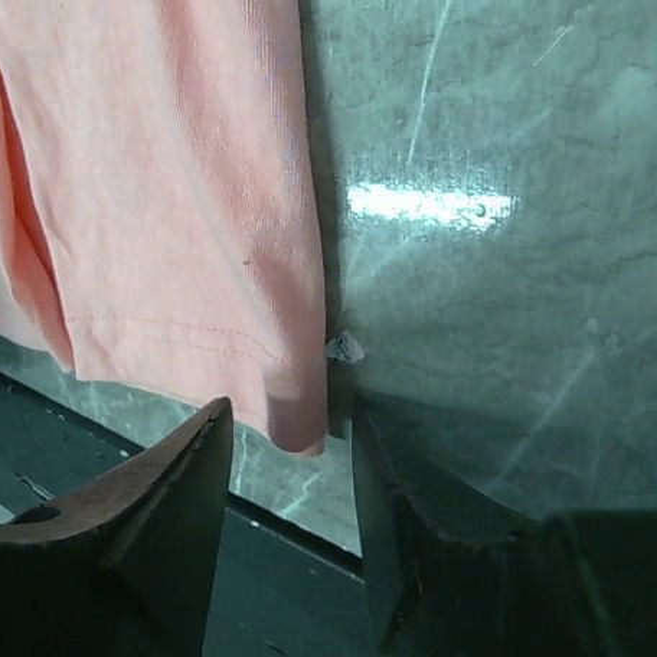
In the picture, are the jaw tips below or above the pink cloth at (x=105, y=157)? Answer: below
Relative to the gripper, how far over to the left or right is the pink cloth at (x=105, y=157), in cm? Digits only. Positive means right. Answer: -5.7
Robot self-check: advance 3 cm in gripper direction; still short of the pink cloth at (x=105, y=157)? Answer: yep
